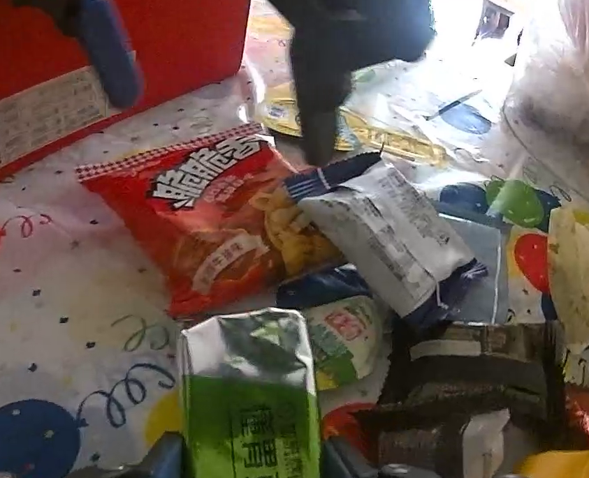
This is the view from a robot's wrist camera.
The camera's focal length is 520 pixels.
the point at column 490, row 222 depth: 25.9cm.
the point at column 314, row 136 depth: 16.6cm.
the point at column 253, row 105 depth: 33.6cm.
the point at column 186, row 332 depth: 15.5cm.
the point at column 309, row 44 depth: 13.6cm.
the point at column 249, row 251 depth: 19.6cm.
